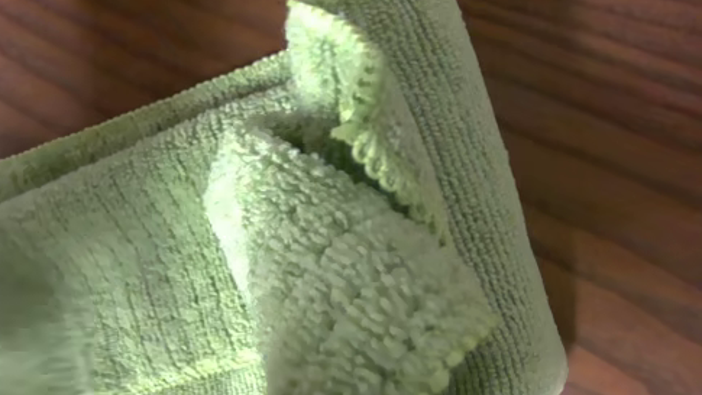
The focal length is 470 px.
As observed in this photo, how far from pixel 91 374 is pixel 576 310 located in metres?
0.140

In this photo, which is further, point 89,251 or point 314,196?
point 89,251

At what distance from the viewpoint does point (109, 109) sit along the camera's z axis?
15.9 cm

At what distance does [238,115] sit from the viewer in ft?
0.452

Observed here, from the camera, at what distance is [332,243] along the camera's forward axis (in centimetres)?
9.3

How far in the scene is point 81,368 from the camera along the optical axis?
12.8 cm

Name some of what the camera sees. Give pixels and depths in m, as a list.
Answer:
- cloth (154, 291): 0.130 m

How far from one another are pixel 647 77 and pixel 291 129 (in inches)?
3.72

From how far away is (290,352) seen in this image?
8.2 cm

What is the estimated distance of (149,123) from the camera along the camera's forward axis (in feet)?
0.487

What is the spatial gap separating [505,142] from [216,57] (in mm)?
93

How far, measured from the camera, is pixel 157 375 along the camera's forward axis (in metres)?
0.130

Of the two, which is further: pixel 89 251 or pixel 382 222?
pixel 89 251

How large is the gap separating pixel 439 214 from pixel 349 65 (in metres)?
0.041

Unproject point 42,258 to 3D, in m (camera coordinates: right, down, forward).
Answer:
(-0.089, 0.018, 0.129)

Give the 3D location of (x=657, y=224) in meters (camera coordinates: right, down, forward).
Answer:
(0.082, 0.008, 0.130)

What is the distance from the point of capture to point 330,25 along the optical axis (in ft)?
0.377
